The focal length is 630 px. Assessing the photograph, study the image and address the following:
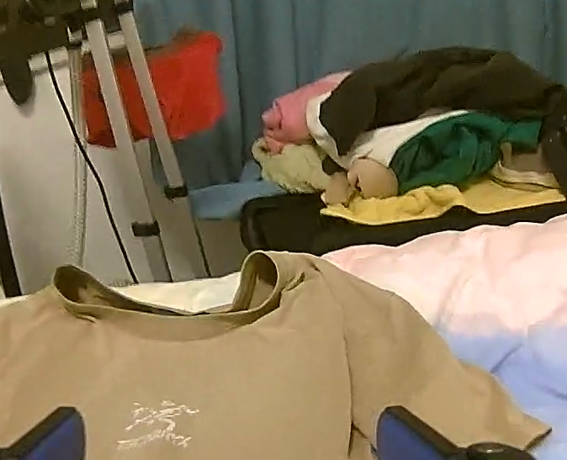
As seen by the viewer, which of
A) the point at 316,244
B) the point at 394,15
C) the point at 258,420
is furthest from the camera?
the point at 394,15

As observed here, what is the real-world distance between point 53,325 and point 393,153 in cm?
79.7

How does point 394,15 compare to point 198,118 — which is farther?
point 394,15

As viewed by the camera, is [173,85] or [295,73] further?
[295,73]

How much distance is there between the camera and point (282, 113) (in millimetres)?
1399

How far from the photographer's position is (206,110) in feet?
4.115

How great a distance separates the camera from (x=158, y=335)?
1.833 feet

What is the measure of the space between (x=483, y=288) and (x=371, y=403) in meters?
0.203

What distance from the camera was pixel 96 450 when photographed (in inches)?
16.83

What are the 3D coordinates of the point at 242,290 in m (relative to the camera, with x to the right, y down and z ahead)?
(-0.037, 0.055, 0.567)

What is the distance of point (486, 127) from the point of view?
116.5 cm

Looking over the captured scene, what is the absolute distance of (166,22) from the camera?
4.912 feet

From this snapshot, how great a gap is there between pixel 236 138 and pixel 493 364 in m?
1.206

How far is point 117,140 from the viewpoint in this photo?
43.38 inches

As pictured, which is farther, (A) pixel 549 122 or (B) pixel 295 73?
(B) pixel 295 73

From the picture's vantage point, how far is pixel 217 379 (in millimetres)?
487

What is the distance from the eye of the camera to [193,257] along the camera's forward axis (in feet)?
4.537

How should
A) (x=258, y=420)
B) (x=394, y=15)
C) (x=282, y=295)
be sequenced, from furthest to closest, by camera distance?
(x=394, y=15) → (x=282, y=295) → (x=258, y=420)

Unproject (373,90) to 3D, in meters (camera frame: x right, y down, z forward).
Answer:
(0.179, -0.274, 1.196)

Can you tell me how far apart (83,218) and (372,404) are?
1.489 m

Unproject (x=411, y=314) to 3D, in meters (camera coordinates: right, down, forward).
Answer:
(0.102, 0.066, 0.484)

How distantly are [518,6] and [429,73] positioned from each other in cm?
52.6

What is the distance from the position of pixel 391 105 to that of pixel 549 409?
2.838 feet
